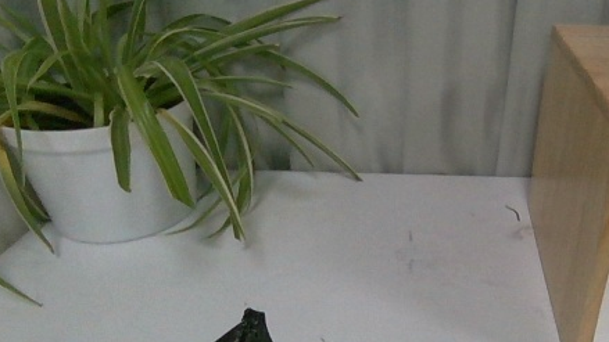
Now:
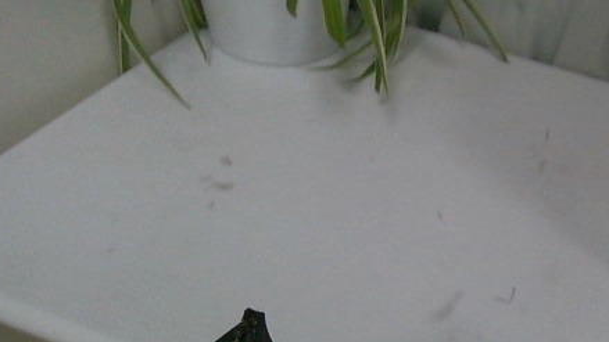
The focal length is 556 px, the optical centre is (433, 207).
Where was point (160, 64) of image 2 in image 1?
[1, 270]
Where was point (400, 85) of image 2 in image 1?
[261, 227]
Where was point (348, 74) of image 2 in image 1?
[208, 229]
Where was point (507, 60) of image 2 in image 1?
[359, 178]
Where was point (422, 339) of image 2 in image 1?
out of view
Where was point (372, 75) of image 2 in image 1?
[230, 226]
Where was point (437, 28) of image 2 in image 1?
[288, 166]
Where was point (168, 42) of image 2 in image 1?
[9, 245]
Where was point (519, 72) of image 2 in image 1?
[373, 187]
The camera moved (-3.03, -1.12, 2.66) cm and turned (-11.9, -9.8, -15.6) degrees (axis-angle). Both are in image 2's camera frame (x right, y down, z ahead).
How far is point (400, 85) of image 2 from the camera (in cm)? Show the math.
Match in image 1: (261, 227)
Lens distortion: small
Corrected for the turn = (261, 227) rotated by (11.9, 9.8, 15.6) degrees = (374, 79)
Shift in x = 374 - 400 = -26 px
Pixels from centre = 374 - 433 = -59 px
Depth = (focal length * move right - pixels from centre * move ahead) / shift = (556 * (-3.03) - (-59) * 2.66) / (-26) = (-1684.68 - (-156.94)) / (-26) = -1527.74 / (-26) = 58.8 cm
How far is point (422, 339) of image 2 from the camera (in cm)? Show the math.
Match in image 1: out of view, so can't triangulate
Depth by eye: about 36.1 cm
